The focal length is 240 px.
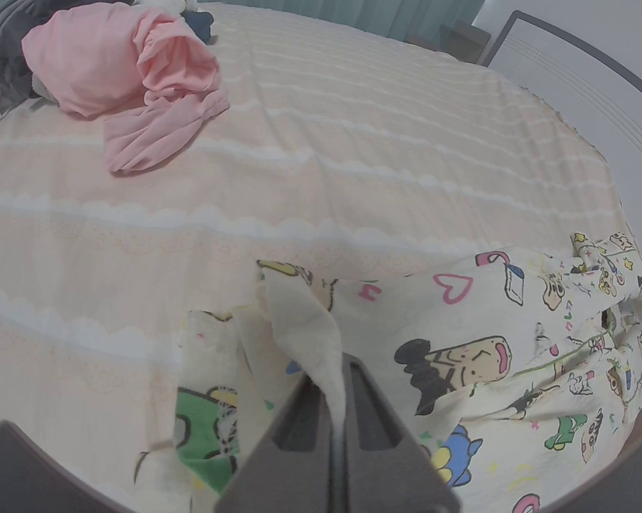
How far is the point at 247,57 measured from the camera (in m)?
0.297

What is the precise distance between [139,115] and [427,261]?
24.5 cm

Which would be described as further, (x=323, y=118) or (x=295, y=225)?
(x=323, y=118)

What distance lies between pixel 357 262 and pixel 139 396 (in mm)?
141

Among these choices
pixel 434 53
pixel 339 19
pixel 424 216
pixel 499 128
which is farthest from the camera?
pixel 339 19

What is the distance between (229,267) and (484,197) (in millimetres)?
277

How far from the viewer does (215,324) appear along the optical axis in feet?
0.371

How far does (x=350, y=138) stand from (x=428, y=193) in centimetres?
9.8

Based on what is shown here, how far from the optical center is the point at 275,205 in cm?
16.1

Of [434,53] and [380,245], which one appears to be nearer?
[380,245]

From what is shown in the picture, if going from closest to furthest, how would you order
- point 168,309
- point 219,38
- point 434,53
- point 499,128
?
point 168,309 → point 219,38 → point 499,128 → point 434,53

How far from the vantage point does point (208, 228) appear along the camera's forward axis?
0.141m

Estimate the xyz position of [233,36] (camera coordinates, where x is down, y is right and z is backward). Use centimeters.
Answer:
(-44.2, -18.8, -35.4)

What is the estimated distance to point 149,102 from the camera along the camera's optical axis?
173mm

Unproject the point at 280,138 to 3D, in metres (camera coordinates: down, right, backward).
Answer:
(-0.106, -0.037, -0.199)

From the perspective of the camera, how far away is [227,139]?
0.600 feet

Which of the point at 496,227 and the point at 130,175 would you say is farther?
the point at 496,227

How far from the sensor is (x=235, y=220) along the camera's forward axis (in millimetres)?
148

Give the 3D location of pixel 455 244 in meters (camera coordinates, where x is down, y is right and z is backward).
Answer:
(-0.009, 0.114, -0.185)

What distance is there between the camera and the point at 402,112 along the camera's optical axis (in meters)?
0.306

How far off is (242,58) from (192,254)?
34.8 cm

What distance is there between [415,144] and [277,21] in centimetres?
70.6

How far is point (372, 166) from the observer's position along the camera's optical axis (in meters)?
0.209
